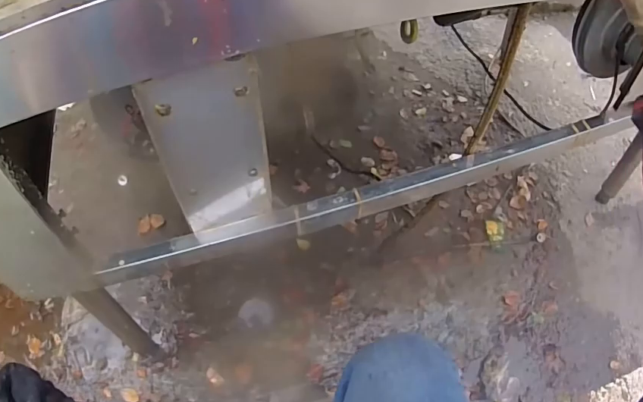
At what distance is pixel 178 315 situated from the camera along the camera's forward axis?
966 millimetres

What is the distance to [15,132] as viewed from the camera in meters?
0.662

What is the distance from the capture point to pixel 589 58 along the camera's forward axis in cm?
62.5

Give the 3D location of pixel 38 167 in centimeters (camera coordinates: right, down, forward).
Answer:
(-48.0, -5.3, 68.1)

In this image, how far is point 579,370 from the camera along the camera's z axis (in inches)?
33.94

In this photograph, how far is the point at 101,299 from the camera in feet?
2.290

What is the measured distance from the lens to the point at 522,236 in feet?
3.473

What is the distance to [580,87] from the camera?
1344mm

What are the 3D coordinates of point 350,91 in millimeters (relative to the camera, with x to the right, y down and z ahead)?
(88, -321, 1343)

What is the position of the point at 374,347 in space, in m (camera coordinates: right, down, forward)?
(0.065, 0.174, 0.532)

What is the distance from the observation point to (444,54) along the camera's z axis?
4.708 ft

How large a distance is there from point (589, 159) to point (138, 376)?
1.293 meters

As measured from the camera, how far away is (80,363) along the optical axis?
34.82 inches
